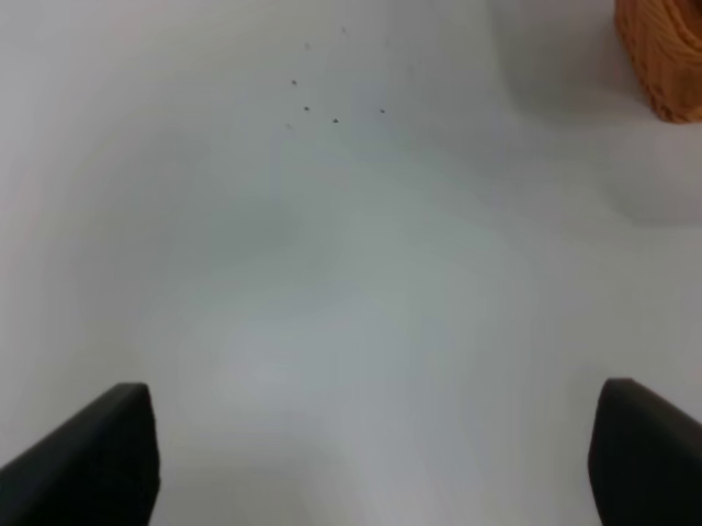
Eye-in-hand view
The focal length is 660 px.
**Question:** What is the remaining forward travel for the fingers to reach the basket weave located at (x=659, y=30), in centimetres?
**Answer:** Around 29cm to go.

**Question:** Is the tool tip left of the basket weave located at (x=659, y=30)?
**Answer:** Yes

